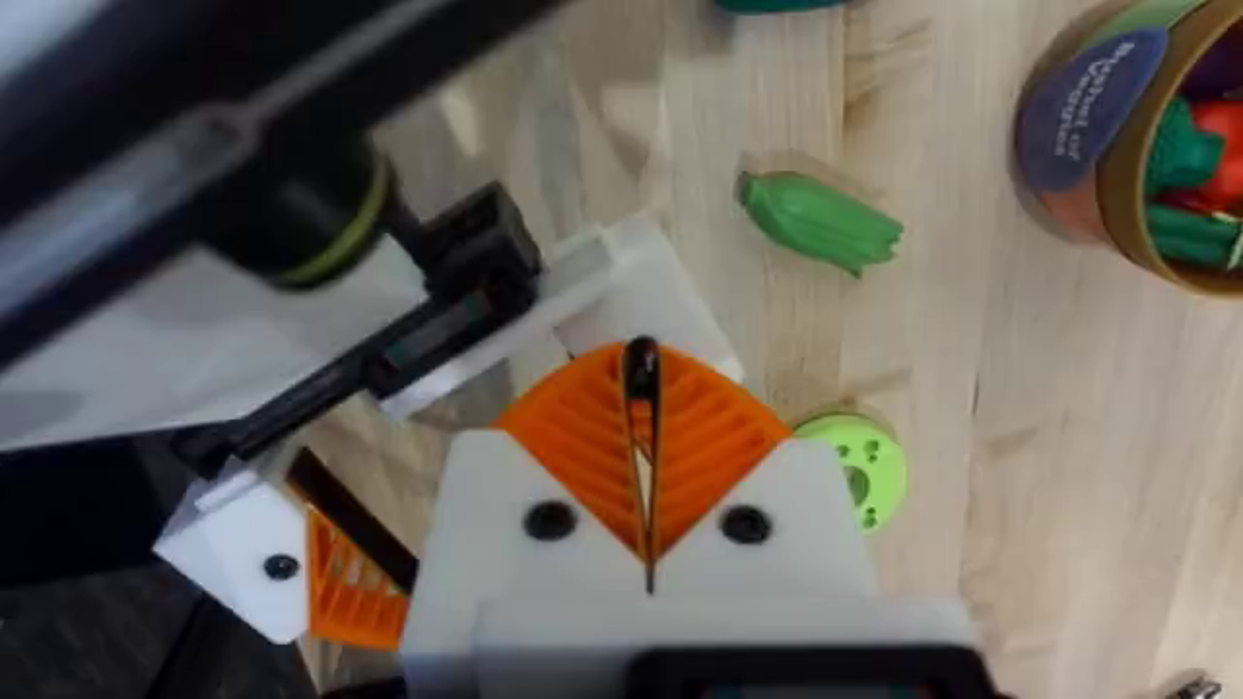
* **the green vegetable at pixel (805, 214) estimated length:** 8.9 cm
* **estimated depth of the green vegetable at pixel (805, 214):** 35.1 cm
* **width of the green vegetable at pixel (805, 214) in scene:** 3.4 cm
